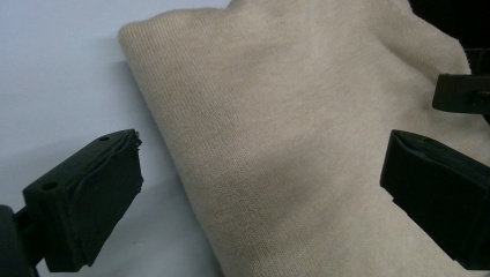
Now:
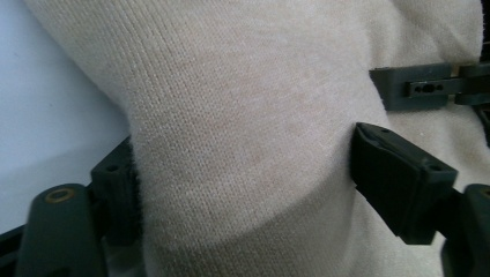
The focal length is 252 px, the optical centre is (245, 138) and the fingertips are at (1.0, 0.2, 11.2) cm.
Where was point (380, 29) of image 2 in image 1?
[385, 69]
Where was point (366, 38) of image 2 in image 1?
[377, 75]
